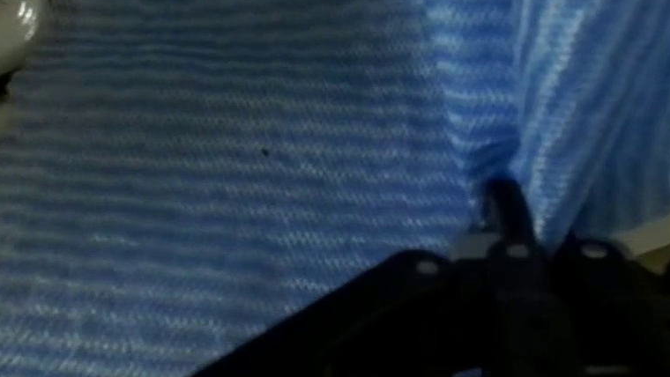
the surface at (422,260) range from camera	12 cm
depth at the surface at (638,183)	16 cm
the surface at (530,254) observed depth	12 cm
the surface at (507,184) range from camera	16 cm
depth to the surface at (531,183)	15 cm
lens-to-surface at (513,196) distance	15 cm
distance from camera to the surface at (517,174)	16 cm
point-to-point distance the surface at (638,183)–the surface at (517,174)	3 cm
